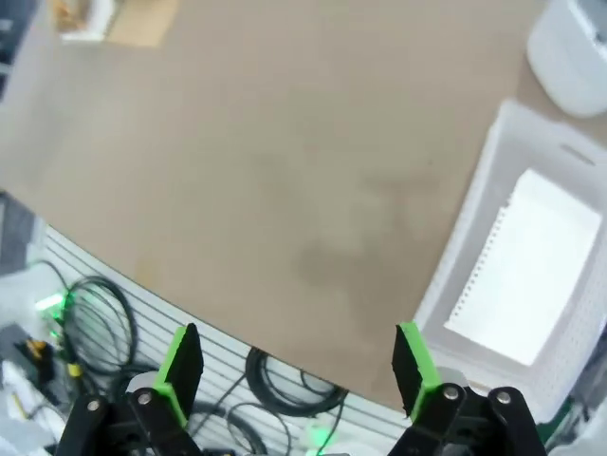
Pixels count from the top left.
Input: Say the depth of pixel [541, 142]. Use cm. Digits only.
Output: 29.7
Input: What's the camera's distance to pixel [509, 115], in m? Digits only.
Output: 0.274
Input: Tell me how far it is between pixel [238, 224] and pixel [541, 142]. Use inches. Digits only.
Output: 14.4
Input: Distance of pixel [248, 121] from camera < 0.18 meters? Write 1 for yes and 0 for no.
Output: 0
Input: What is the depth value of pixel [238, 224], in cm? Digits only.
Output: 42.2
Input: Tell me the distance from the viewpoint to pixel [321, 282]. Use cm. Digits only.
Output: 40.5
